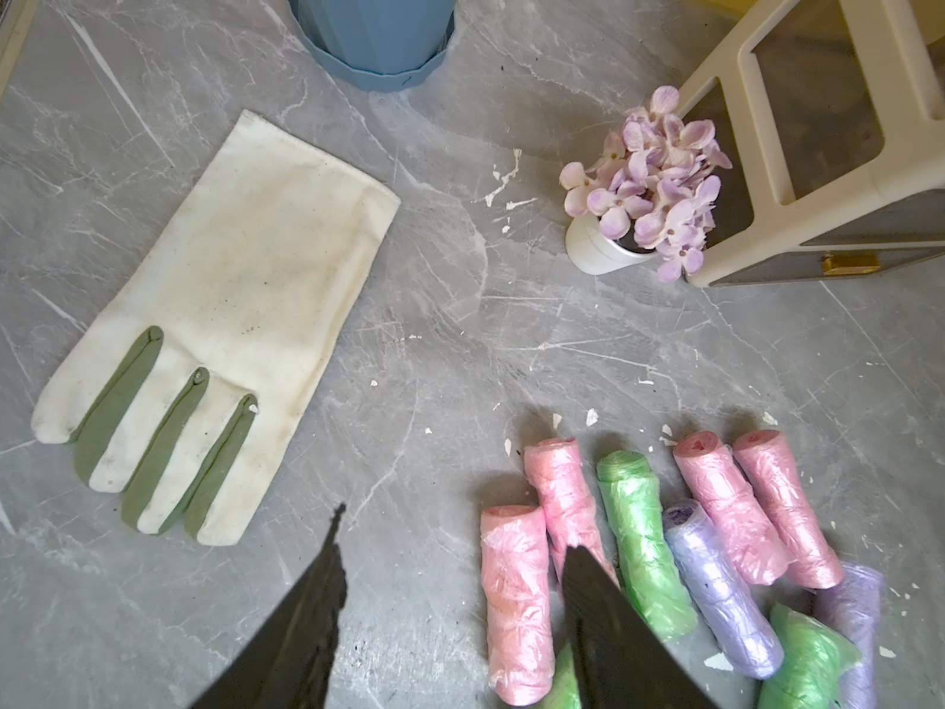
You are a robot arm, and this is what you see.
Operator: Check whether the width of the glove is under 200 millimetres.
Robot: Yes.
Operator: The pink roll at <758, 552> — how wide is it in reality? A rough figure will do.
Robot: 32 millimetres.
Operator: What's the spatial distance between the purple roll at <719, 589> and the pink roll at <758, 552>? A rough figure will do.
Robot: 40 millimetres.
